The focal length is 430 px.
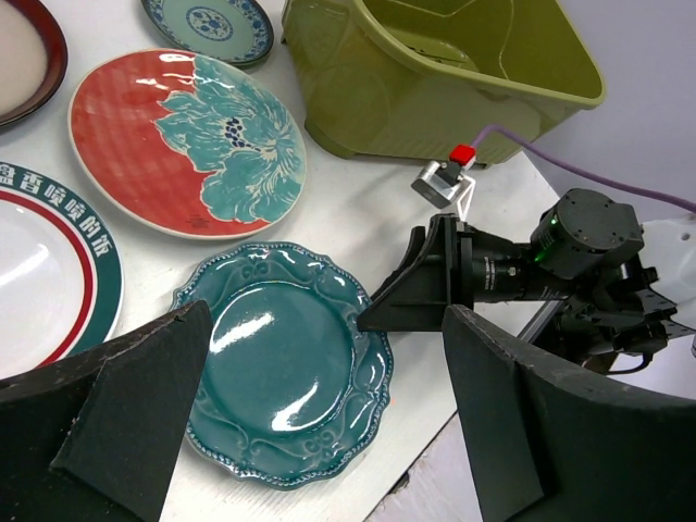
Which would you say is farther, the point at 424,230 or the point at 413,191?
the point at 413,191

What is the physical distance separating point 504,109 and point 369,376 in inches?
12.80

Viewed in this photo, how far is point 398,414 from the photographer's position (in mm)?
405

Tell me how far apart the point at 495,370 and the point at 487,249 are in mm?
296

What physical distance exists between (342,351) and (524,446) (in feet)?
1.047

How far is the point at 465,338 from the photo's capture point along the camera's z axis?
4.82 inches

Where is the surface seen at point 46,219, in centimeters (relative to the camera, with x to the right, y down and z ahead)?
(-22.7, -3.6, 32.7)

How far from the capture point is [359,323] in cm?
37.1

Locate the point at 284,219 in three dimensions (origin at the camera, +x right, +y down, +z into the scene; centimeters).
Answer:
(-5.7, -4.7, 43.8)

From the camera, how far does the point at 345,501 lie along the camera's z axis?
349 millimetres

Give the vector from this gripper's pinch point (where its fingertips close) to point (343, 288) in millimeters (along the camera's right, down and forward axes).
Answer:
(8, 6, 262)

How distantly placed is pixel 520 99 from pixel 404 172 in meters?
0.158

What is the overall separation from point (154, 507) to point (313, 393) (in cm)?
26.6

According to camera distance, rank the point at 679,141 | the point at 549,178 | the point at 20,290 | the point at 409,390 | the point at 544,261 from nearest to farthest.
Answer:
the point at 20,290 → the point at 544,261 → the point at 409,390 → the point at 679,141 → the point at 549,178

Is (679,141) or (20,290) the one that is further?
(679,141)

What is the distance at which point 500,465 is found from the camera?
3.79 inches

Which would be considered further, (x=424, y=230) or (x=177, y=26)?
(x=177, y=26)

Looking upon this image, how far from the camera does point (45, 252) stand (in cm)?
32.5

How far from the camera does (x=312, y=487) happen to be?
0.342 m

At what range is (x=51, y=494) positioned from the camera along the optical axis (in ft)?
0.239

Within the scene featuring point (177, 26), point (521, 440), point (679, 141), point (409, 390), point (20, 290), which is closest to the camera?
point (521, 440)

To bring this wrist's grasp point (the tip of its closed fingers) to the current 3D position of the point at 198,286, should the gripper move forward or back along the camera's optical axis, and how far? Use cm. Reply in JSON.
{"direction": "forward", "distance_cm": 19.7}

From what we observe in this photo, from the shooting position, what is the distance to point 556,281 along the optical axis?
1.233ft

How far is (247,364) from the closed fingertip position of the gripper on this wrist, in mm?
227

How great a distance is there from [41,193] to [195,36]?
265 millimetres

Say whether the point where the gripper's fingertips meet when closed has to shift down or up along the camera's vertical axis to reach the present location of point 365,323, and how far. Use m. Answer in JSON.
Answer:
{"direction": "down", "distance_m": 0.034}

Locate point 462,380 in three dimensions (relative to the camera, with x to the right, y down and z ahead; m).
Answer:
(0.036, 0.034, 0.126)
